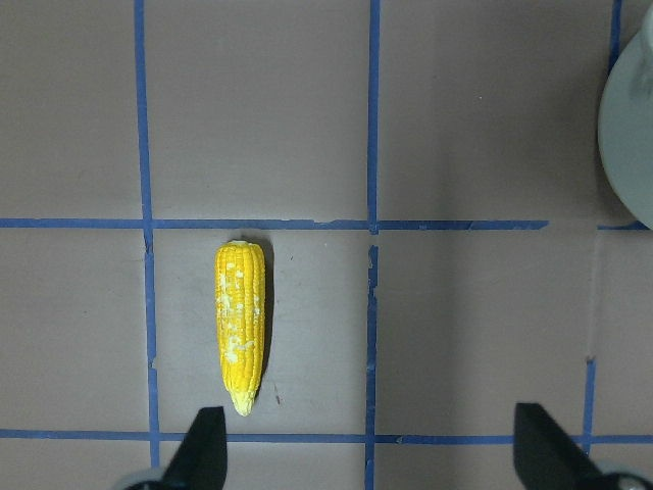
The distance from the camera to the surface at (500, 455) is 52.2 centimetres.
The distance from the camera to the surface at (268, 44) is 47.5 centimetres.
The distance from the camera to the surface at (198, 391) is 51.8 centimetres.
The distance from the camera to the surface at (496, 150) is 48.4 centimetres.
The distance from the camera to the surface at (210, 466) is 12.8 centimetres.
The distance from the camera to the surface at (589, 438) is 51.9 centimetres.
